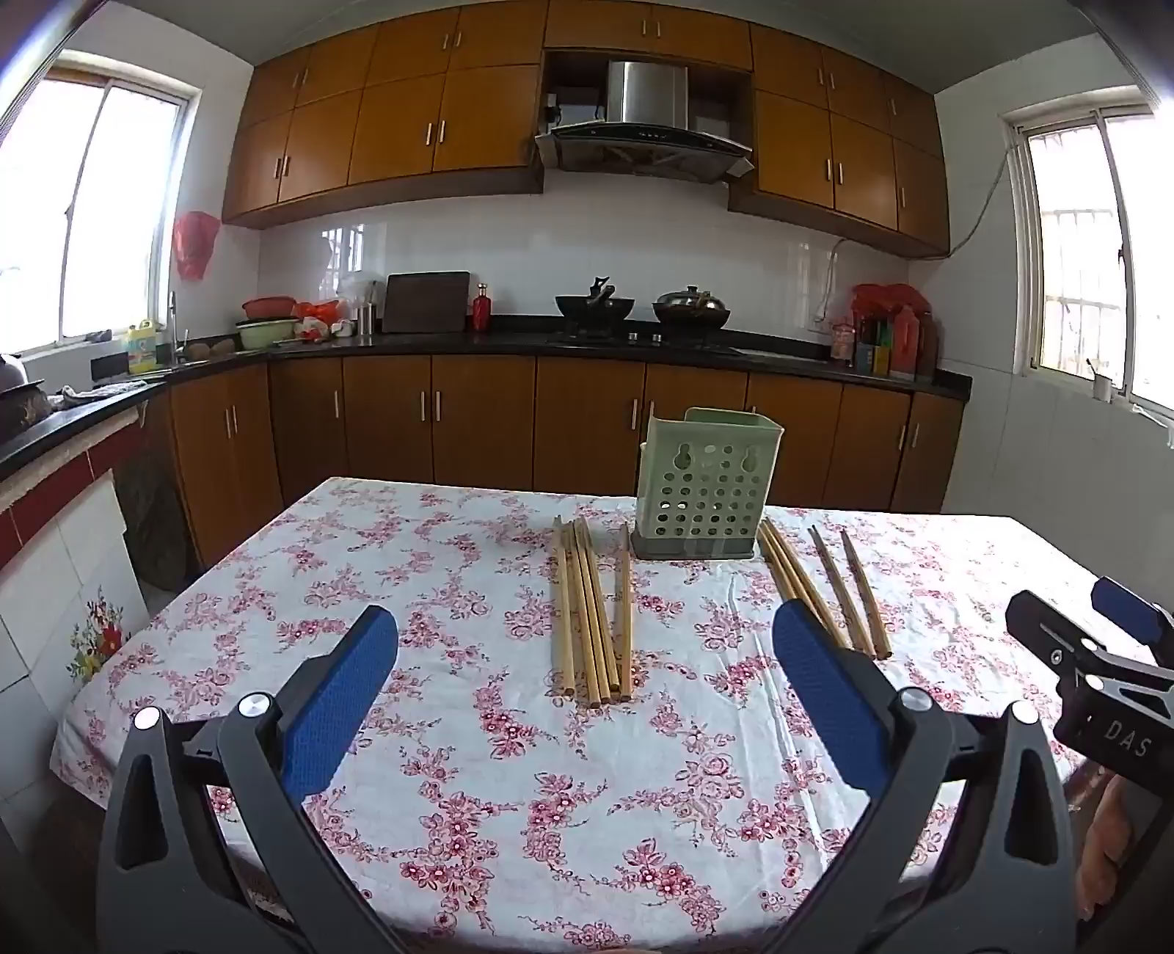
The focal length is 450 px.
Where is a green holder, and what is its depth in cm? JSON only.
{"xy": [704, 483], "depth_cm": 41.3}
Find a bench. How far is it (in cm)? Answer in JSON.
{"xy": [456, 770], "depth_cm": 19.8}
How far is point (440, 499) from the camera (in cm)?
53.2
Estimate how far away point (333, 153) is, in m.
1.358
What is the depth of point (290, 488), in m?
1.650
